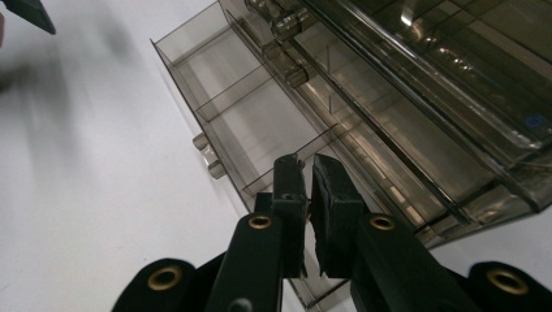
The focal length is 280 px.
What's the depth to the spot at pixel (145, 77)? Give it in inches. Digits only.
10.1
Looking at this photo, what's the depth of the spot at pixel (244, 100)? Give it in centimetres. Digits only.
21.9
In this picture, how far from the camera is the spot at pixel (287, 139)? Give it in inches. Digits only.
7.8
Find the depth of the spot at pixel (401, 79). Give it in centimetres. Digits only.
8.2
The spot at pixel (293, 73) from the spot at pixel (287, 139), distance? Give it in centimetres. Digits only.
5.7
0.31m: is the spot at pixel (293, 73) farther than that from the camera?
no
